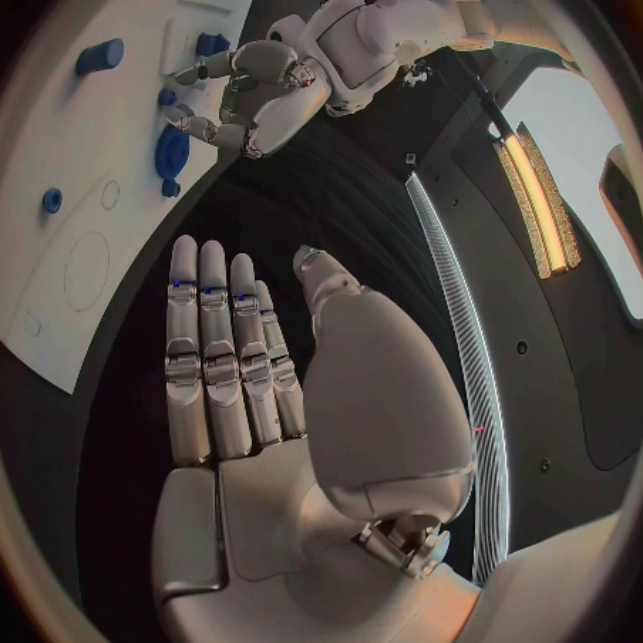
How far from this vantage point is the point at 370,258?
1183 millimetres

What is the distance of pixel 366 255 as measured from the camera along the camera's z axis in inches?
45.77

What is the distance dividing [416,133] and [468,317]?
2.427 m

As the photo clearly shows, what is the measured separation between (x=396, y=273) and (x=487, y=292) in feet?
3.066

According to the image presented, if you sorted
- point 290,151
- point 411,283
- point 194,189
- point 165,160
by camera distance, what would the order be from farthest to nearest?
1. point 411,283
2. point 290,151
3. point 194,189
4. point 165,160

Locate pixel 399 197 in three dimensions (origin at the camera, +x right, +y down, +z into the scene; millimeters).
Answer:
(1048, -1344, 2262)

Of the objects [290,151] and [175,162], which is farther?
[290,151]

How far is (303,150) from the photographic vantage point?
1257mm

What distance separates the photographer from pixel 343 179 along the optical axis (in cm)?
142.4

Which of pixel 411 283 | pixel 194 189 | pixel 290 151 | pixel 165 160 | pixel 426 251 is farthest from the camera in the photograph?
pixel 426 251

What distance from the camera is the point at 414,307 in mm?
1309

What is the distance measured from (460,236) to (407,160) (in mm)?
1584

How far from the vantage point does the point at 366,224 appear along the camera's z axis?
133.1 centimetres

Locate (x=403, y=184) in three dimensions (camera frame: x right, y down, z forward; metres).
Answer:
(1.407, -1.885, 2.801)

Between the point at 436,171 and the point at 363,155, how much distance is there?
110.6 centimetres

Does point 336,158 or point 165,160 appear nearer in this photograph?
point 165,160

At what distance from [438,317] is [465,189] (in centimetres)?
133.8

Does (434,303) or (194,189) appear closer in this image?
(194,189)

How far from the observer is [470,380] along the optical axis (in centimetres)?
133.9

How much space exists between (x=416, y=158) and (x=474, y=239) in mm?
1774

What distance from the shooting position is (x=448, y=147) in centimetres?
191.9

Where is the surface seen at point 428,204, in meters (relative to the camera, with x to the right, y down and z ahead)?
(1.522, -1.331, 2.278)

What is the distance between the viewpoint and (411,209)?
239.9cm
